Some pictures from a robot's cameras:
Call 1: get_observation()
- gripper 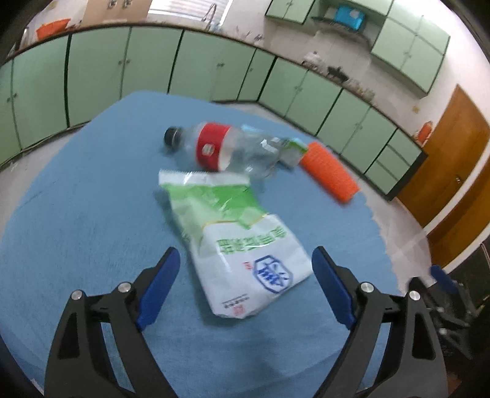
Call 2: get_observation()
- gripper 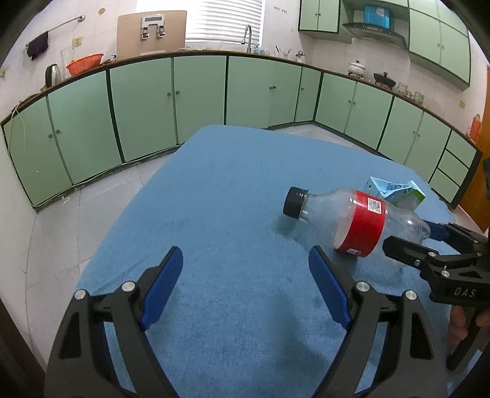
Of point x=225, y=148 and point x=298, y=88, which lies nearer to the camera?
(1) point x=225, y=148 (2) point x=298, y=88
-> 1
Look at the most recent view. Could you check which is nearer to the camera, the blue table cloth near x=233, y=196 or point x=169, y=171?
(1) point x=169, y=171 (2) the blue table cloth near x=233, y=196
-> 2
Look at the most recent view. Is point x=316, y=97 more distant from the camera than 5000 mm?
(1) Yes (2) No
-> 2
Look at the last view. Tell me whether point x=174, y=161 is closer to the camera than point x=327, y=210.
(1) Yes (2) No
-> 2
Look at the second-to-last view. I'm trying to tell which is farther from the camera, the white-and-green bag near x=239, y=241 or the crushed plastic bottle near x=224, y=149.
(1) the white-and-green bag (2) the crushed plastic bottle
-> 2
